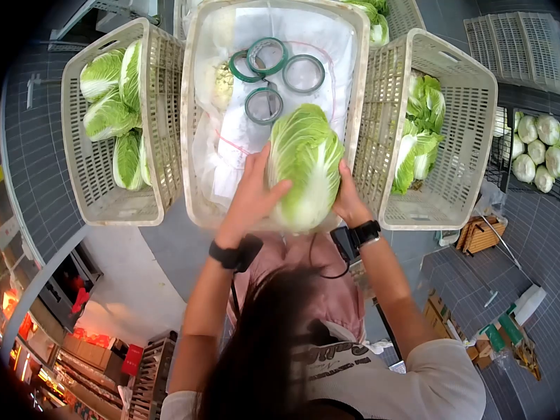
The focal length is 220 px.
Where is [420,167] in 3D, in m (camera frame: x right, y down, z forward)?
(0.602, -0.190, 0.775)

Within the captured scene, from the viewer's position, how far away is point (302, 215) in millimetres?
381

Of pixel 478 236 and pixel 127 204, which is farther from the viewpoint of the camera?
pixel 478 236

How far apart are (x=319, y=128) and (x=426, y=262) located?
201.2 centimetres

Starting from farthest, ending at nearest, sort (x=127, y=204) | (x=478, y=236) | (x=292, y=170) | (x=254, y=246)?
(x=478, y=236)
(x=127, y=204)
(x=254, y=246)
(x=292, y=170)

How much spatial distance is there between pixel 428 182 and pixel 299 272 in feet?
3.103

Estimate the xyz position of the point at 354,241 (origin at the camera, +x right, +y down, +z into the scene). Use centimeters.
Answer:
(14.5, 6.2, 40.4)

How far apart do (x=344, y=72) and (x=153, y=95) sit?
0.509 metres

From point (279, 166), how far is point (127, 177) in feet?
2.362

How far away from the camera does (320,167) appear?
0.340 metres

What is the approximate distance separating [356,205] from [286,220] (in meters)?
0.138

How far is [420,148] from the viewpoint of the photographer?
0.741 metres

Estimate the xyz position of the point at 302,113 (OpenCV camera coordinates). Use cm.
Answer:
(3.4, -16.0, 32.8)

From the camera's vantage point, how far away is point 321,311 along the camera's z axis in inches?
15.89

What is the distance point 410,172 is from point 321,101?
59.7 centimetres

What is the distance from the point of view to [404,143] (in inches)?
29.61

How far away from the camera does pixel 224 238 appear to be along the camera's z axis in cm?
32.1

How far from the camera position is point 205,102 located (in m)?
0.437

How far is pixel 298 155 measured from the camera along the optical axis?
12.52 inches

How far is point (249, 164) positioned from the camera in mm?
364

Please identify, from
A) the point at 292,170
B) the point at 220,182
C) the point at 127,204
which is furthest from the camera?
the point at 127,204

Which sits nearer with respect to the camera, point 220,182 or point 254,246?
point 254,246
